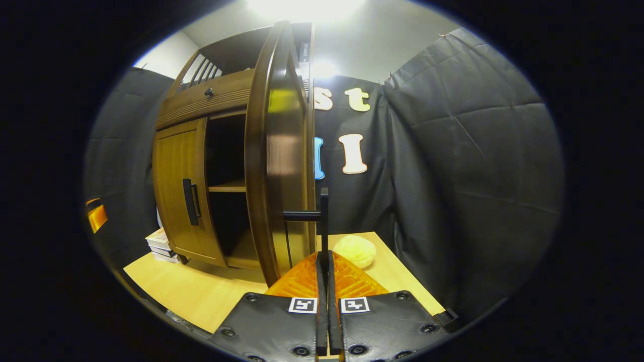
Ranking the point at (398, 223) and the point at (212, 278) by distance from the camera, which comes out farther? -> I think the point at (398, 223).
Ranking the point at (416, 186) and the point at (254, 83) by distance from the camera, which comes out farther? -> I think the point at (416, 186).
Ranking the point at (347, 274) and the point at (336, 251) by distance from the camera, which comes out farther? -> I think the point at (336, 251).
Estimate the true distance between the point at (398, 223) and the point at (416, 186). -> I get 237 mm.
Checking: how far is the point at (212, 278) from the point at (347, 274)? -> Around 487 mm.
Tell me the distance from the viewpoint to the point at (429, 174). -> Looks like 595 mm.
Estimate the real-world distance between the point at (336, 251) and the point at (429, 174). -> The distance is about 534 mm.
